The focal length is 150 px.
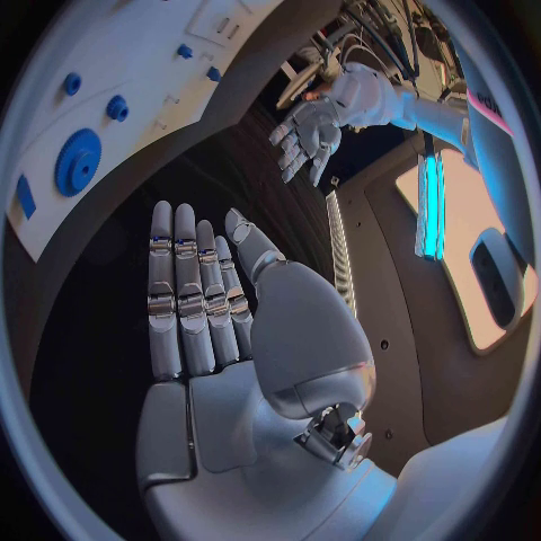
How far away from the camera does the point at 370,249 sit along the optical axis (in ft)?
5.148

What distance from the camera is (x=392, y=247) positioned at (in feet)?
4.397

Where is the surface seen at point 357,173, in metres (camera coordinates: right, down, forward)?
(1.662, -1.413, 2.251)

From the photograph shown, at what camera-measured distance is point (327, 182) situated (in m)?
2.396

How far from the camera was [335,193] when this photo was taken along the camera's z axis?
2.479 metres

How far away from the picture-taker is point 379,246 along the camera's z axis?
58.48 inches

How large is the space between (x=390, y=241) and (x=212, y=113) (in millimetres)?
1896

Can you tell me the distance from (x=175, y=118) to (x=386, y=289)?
1778mm

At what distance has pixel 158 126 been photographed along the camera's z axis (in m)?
0.178

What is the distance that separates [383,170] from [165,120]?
285.2 centimetres

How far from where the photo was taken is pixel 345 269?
5.670ft

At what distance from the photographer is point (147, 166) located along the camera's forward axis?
237 mm

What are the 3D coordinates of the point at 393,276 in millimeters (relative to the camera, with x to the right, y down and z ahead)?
(1303, 52, 1229)

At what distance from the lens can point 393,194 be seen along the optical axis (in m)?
1.543

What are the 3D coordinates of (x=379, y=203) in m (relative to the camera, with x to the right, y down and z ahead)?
(1.567, -0.742, 1.688)

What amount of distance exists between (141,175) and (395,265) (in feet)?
6.278
